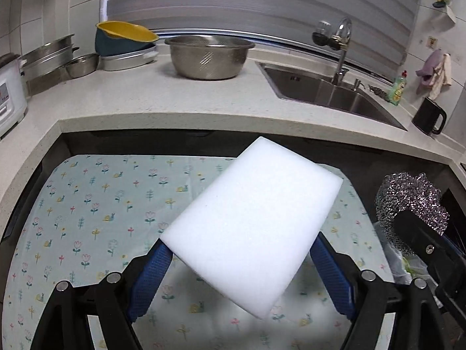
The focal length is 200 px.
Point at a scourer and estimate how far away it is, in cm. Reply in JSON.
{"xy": [410, 203], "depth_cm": 10.0}
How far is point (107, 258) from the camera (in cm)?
22.5
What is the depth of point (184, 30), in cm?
69.8
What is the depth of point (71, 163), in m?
0.337
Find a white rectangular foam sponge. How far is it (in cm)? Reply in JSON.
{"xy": [252, 223], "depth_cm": 10.2}
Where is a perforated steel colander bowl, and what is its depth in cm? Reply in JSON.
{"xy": [209, 58], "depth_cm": 46.2}
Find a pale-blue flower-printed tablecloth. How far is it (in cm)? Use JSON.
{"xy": [84, 213], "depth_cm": 26.5}
